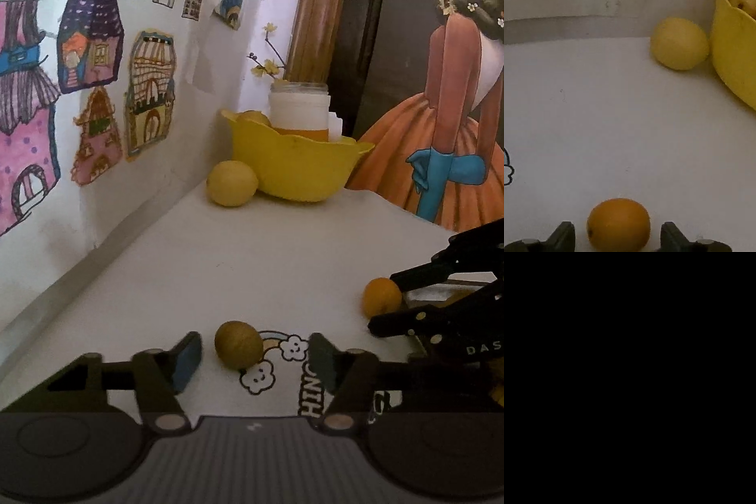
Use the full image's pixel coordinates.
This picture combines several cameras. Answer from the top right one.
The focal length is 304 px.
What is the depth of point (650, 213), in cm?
19.6
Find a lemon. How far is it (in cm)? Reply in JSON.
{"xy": [679, 43], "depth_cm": 28.4}
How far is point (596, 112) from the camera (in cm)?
24.7
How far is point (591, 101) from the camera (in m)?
0.25
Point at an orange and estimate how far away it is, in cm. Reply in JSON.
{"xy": [618, 228], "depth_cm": 15.4}
